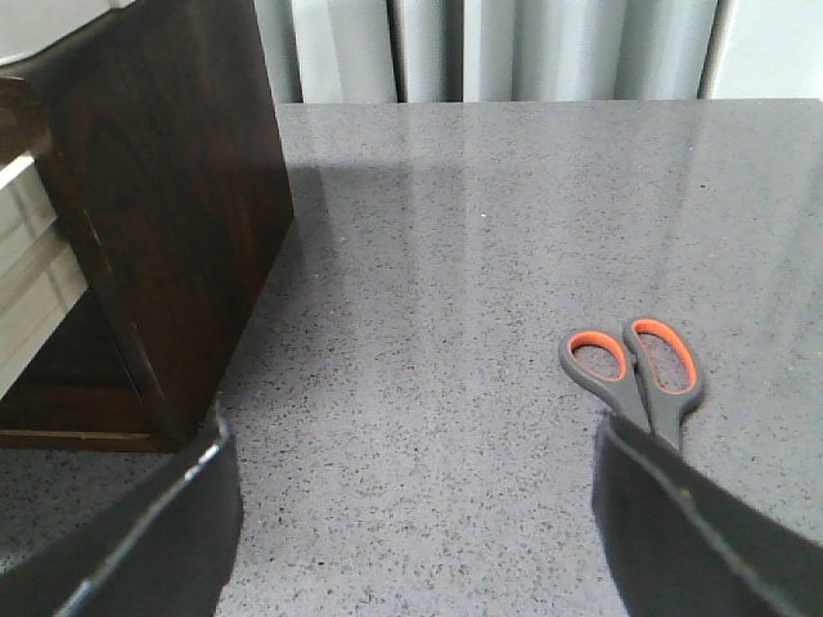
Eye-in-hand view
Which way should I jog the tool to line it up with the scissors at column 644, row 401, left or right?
To center on the scissors at column 644, row 401, the arm must translate right.

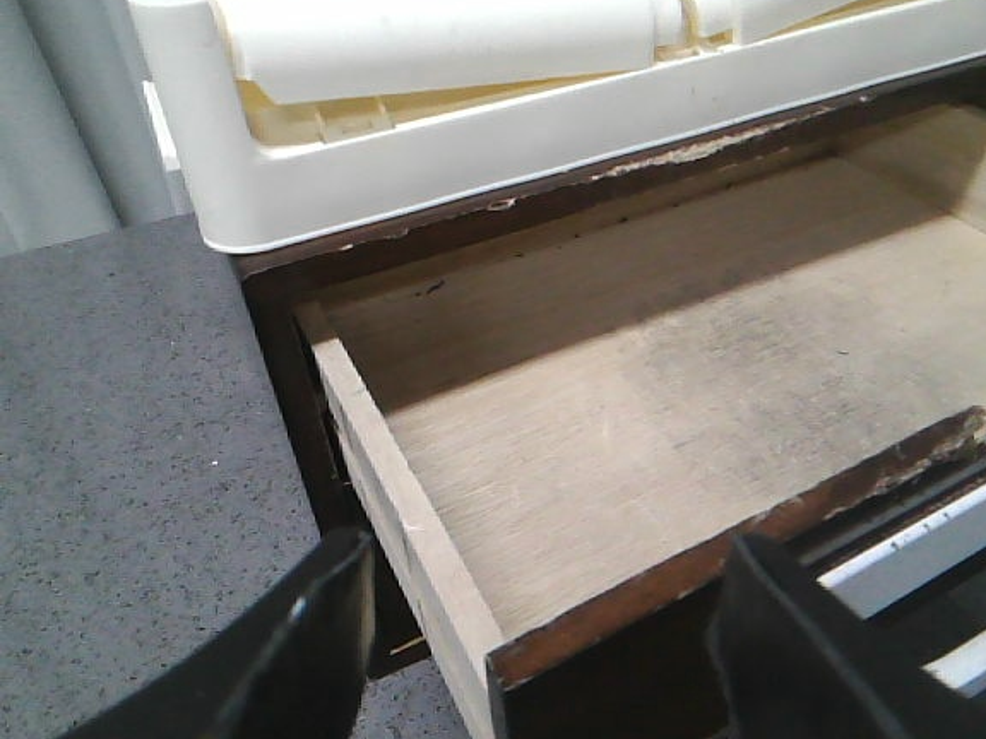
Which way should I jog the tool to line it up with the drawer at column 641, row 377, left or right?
To center on the drawer at column 641, row 377, the arm must translate right.

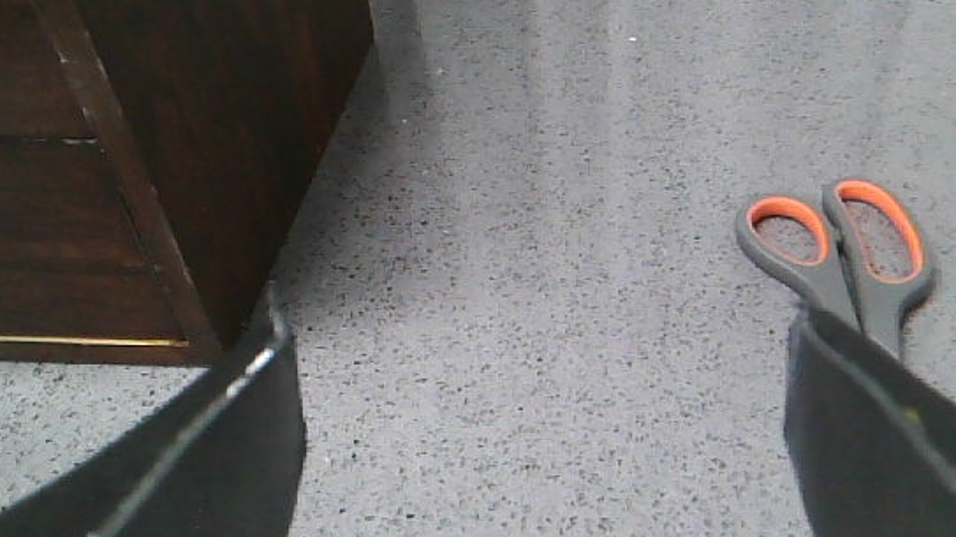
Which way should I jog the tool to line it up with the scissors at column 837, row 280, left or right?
To center on the scissors at column 837, row 280, the arm must translate right.

